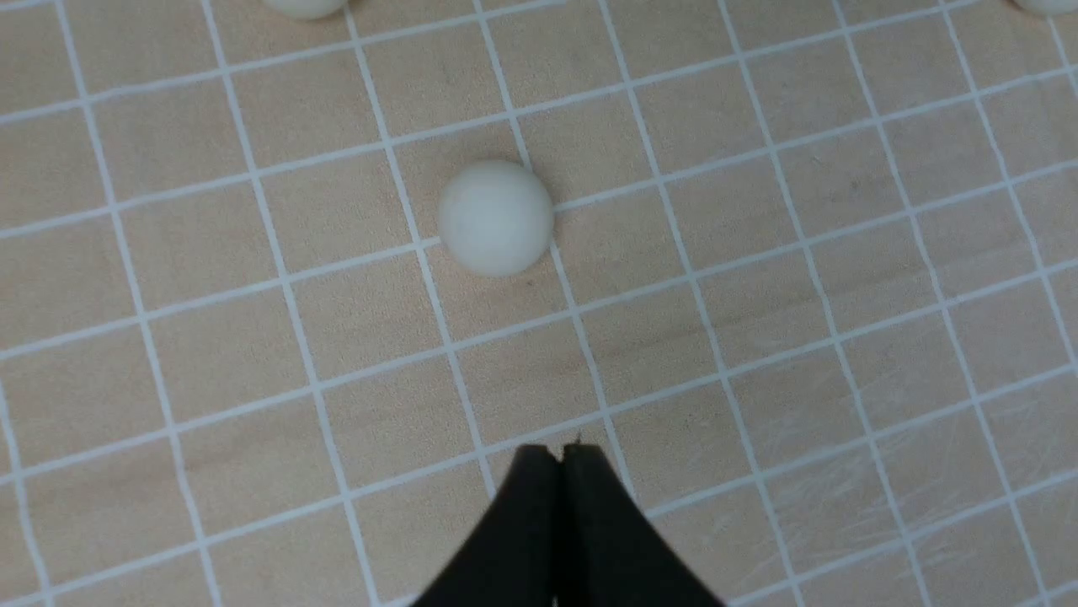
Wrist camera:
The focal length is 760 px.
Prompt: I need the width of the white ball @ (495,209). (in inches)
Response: I'd put it at 1.5 in.

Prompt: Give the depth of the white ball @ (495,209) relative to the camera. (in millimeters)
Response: Maybe 247 mm.

